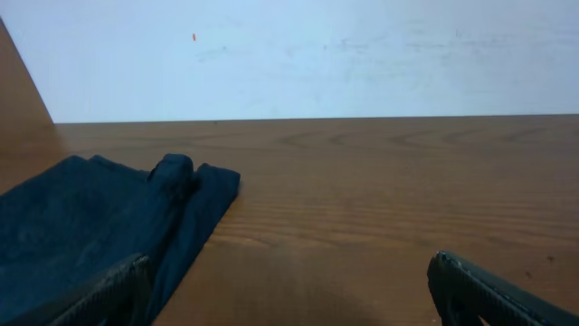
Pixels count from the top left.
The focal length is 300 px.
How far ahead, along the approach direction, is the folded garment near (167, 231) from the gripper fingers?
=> 15.9 cm
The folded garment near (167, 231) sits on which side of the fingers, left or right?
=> left
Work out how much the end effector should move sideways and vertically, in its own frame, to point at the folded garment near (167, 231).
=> 12.1 cm left, then 11.5 cm down
